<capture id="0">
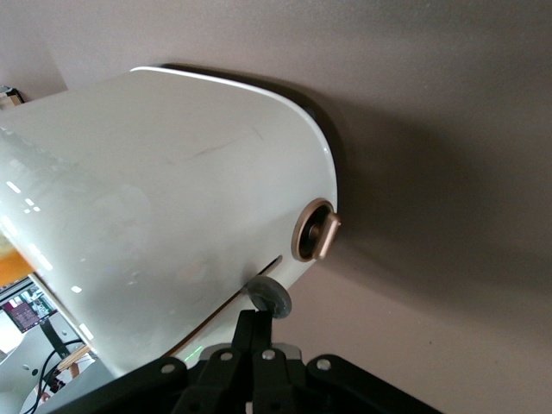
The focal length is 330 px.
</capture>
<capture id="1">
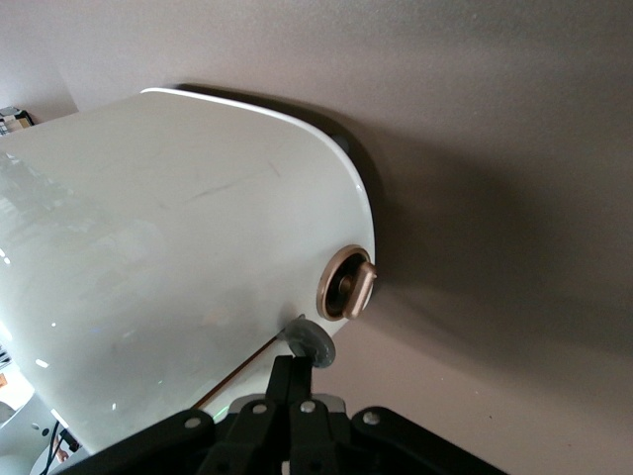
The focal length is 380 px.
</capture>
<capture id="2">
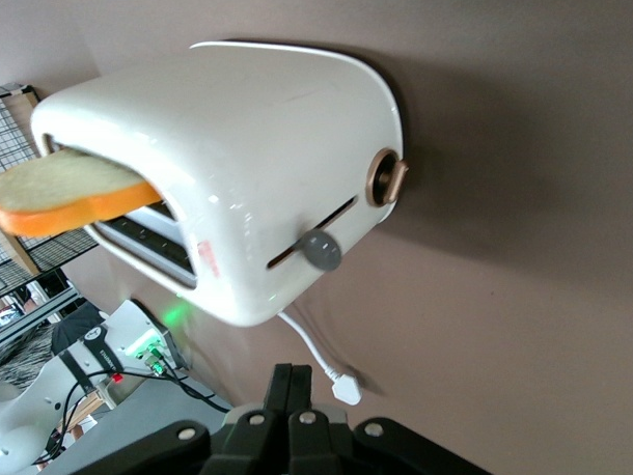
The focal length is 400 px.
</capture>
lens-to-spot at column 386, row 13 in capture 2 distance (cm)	25
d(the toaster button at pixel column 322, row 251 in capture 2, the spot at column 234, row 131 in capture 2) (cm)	7
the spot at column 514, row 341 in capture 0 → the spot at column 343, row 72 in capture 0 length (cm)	19
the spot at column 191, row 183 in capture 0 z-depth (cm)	14
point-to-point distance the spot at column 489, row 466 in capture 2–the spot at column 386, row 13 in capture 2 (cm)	46
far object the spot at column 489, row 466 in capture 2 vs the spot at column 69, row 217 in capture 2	spot at column 489, row 466 in capture 2
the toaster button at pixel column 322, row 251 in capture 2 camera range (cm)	21
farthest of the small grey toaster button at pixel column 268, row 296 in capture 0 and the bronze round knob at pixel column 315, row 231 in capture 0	bronze round knob
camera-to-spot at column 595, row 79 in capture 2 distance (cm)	20
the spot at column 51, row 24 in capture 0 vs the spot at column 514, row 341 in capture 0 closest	spot at column 514, row 341 in capture 0
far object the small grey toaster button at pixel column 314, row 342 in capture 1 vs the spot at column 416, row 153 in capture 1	spot at column 416, row 153 in capture 1
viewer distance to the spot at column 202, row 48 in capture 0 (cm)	25
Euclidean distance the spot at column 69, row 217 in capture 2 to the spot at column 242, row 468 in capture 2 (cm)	17
